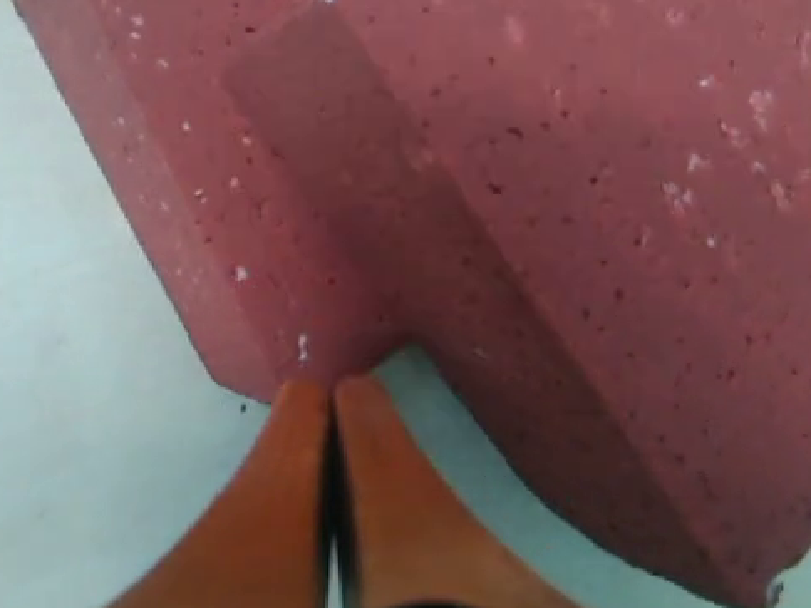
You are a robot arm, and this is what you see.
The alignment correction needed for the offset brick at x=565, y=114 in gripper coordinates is 3 cm right and 4 cm up.
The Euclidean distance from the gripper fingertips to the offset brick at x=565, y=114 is 6 cm.
